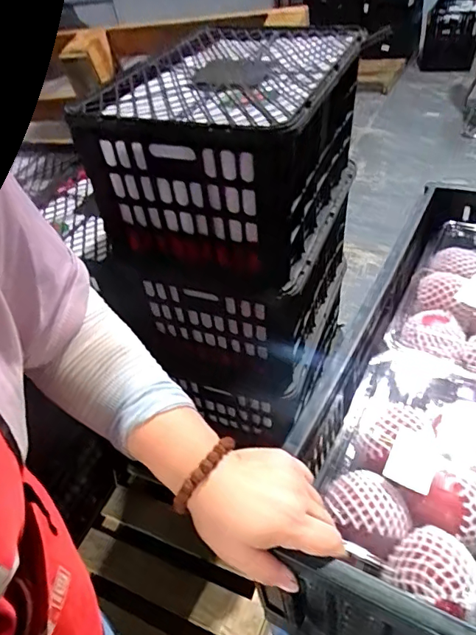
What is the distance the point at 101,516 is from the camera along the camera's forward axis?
1342 millimetres

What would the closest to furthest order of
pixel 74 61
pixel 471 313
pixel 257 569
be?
pixel 257 569, pixel 471 313, pixel 74 61

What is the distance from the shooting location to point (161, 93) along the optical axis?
0.715 metres

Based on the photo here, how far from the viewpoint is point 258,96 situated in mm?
675

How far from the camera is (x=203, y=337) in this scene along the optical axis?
35.85 inches

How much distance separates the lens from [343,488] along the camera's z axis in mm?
446

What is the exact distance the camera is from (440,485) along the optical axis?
45.7 centimetres

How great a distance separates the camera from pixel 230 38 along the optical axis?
89.8cm

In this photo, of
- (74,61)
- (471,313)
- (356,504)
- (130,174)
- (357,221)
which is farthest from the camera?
(357,221)

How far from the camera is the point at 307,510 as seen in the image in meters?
0.357

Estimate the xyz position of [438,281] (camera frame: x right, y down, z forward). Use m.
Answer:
(0.271, -0.048, 0.640)

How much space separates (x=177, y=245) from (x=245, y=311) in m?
0.159

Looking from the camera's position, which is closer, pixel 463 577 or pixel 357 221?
pixel 463 577

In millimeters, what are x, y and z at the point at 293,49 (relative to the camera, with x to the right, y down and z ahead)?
(92, -445, 787)

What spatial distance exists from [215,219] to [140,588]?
3.305 feet

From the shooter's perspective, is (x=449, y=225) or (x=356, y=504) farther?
(x=449, y=225)

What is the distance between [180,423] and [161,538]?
1.058 m

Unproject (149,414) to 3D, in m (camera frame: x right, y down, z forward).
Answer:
(-0.070, 0.077, 0.376)

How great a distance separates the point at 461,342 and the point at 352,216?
1.752 m

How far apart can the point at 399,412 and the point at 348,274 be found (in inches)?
64.78

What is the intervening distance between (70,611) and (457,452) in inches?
19.62

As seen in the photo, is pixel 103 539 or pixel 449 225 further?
pixel 103 539

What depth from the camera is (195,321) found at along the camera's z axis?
2.906 feet
